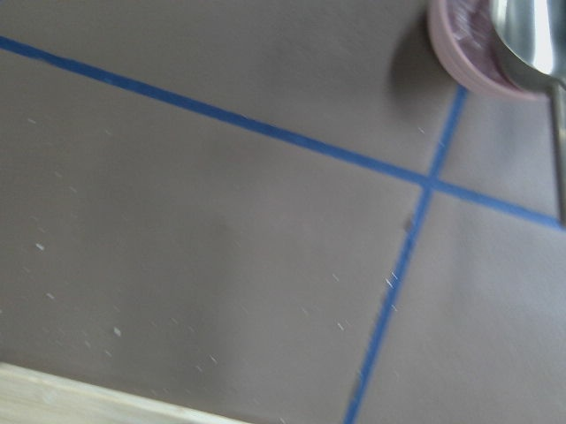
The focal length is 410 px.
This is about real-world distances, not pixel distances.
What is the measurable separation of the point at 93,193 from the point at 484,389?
0.383 metres

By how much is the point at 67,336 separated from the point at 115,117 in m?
0.188

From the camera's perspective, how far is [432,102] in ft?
1.180

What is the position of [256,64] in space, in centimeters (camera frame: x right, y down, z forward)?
(-2.4, -12.5, 34.9)

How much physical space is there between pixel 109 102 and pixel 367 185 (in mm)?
230

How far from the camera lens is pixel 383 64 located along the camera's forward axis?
1.169 ft

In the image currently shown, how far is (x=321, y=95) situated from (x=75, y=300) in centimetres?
27.0

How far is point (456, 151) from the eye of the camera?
0.362m

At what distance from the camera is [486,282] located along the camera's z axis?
0.365m

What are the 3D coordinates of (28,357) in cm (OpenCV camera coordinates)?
(-21.1, 12.1, 33.7)

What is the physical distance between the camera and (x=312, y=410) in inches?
13.96

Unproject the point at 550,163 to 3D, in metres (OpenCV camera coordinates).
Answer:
(0.240, -0.042, 0.368)

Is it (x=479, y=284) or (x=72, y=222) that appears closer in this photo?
(x=72, y=222)

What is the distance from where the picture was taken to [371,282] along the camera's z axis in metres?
0.358

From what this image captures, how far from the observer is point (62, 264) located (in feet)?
1.115

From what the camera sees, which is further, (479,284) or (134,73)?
(479,284)

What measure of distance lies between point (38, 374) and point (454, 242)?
1.195ft

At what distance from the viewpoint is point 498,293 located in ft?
1.201

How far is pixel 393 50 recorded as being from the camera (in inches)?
14.05

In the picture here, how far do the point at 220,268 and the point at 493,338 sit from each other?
0.824ft

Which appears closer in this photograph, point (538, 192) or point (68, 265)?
point (68, 265)
